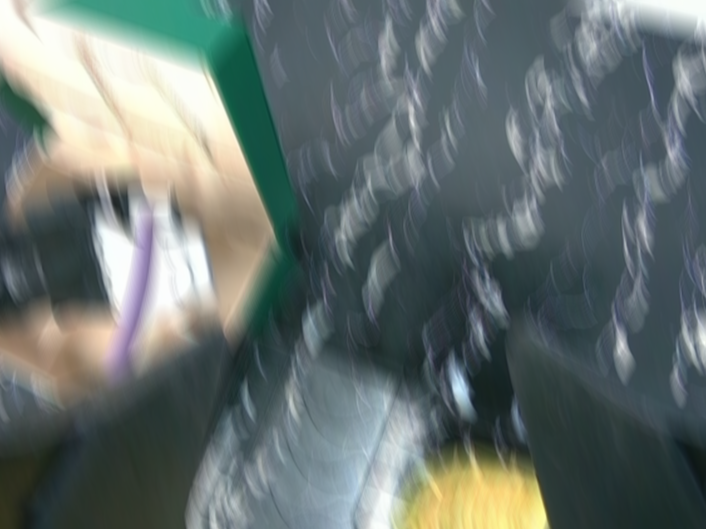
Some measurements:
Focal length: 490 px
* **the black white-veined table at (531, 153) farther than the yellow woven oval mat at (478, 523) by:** 79 mm
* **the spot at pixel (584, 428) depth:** 94 mm
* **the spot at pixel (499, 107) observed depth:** 418 mm
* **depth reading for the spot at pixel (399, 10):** 451 mm
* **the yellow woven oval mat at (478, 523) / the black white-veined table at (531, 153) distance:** 288 mm
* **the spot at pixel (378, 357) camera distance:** 395 mm
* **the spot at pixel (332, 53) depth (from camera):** 453 mm
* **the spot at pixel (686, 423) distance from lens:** 71 mm
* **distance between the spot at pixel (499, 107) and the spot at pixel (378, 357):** 237 mm
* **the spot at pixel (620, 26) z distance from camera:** 415 mm
